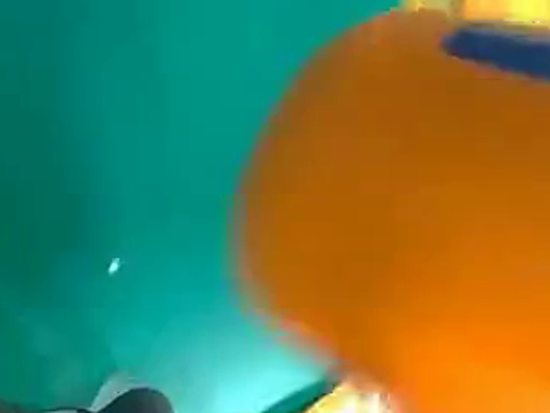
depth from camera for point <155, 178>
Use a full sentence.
Seen from the camera, point <155, 178> lies at a depth of 11.7 inches.
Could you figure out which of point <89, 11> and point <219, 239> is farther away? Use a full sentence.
Between point <219, 239> and point <89, 11>, the one that lies farther from the camera is point <219, 239>.
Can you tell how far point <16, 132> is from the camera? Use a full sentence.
Measured from the camera, point <16, 132> is 10.1 inches away.
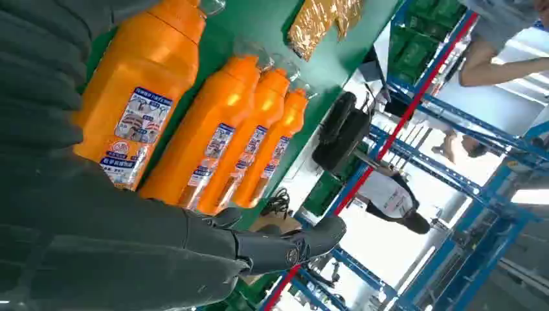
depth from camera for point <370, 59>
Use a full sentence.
Seen from the camera, point <370, 59> lies at a depth of 34.1 inches.
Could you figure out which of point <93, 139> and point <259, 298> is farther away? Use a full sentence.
Between point <259, 298> and point <93, 139>, the one that lies farther from the camera is point <259, 298>.
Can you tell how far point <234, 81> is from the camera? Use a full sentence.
Measured from the camera, point <234, 81> is 14.6 inches away.
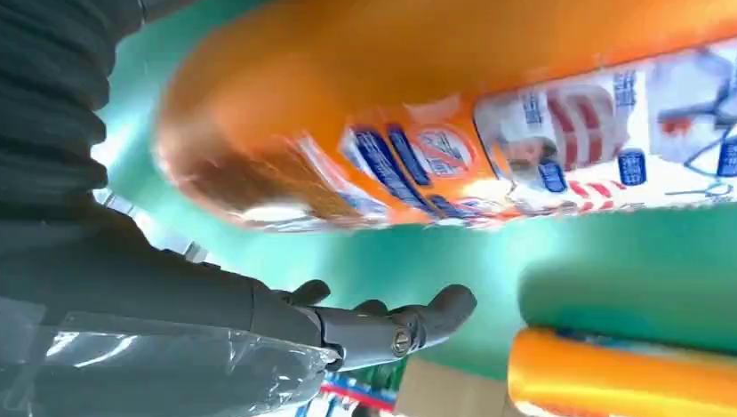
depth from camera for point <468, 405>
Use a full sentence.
Seen from the camera, point <468, 405> lies at a depth of 24.5 inches.
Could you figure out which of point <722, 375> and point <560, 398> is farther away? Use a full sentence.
Between point <560, 398> and point <722, 375>, the one that lies farther from the camera is point <560, 398>.
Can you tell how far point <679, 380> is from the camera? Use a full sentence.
Measured from the camera, point <679, 380> is 10.5 inches away.
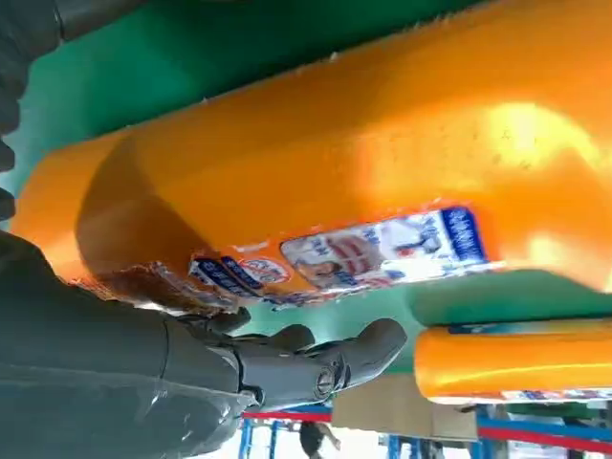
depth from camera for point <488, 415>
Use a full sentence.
Seen from the camera, point <488, 415> lies at a depth of 71.5 inches.
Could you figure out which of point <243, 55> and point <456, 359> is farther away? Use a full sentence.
Between point <456, 359> and point <243, 55>, the one that lies farther from the camera is point <456, 359>.
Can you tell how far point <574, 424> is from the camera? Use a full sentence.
Measured from the camera, point <574, 424> is 67.4 inches away.
